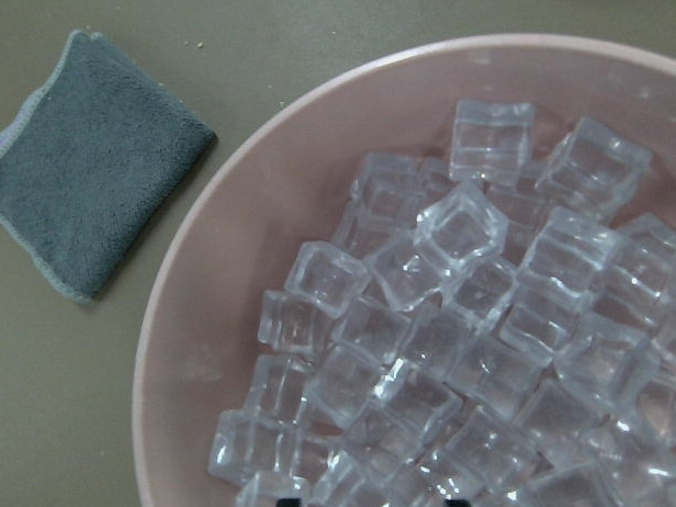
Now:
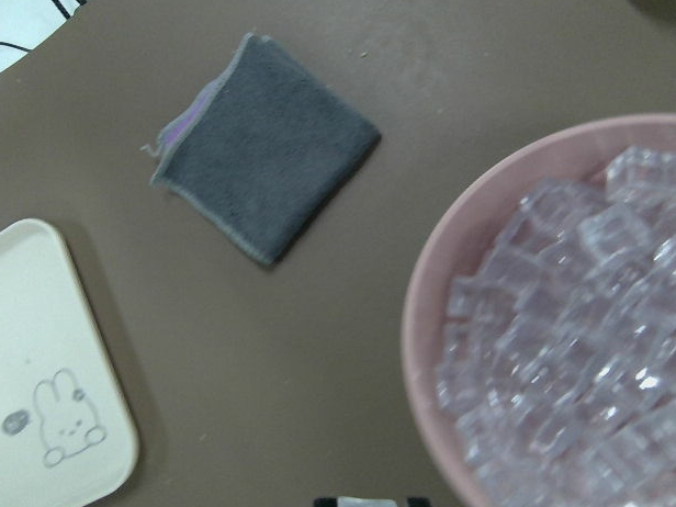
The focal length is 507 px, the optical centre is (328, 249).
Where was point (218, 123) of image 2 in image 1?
[39, 135]
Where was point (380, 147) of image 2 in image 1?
[215, 152]
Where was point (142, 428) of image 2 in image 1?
out of view
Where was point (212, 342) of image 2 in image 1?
[25, 403]
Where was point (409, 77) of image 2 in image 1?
[249, 66]
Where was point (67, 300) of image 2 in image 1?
out of view
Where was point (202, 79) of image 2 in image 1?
[32, 88]
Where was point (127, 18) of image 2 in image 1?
out of view
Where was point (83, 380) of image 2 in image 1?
out of view
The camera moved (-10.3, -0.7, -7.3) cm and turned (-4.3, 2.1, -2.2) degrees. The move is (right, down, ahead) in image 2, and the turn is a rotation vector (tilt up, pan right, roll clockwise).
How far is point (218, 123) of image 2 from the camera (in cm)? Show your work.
In image 1: (39, 135)
Lens distortion: small
Corrected for the turn = (39, 135) rotated by (4.3, -2.1, 2.2) degrees = (13, 79)
Disparity in x = 13 - 218 = -205 px
Pixels from centre = 13 - 328 = -315 px
Depth = (focal length × move right - pixels from centre × move ahead) / disparity = (507 × (-10.3) - (-315) × (-7.3)) / (-205) = (-5222.1 - 2299.5) / (-205) = -7521.6 / (-205) = 36.7 cm
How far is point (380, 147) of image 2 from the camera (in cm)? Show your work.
In image 1: (215, 152)
Lens distortion: small
Corrected for the turn = (215, 152) rotated by (4.3, -2.1, 2.2) degrees = (198, 106)
Disparity in x = 198 - 380 = -182 px
Pixels from centre = 198 - 328 = -130 px
Depth = (focal length × move right - pixels from centre × move ahead) / disparity = (507 × (-10.3) - (-130) × (-7.3)) / (-182) = (-5222.1 - 949) / (-182) = -6171.1 / (-182) = 33.9 cm
